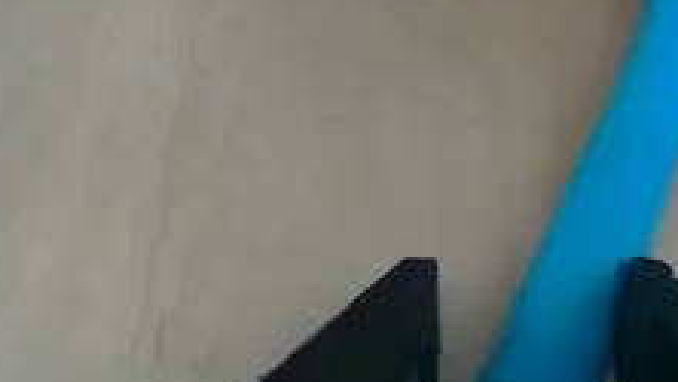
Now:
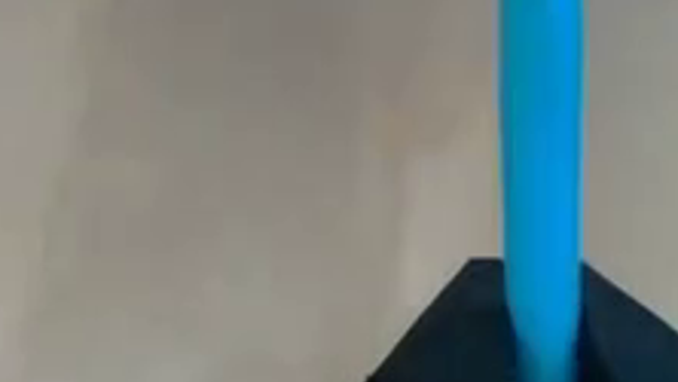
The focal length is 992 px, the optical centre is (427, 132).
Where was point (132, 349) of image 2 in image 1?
hidden
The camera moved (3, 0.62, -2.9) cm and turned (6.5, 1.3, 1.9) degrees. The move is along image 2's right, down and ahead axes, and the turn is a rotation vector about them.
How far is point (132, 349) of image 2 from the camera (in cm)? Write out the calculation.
In image 1: hidden, so can't triangulate
Depth by eye: about 12.7 cm
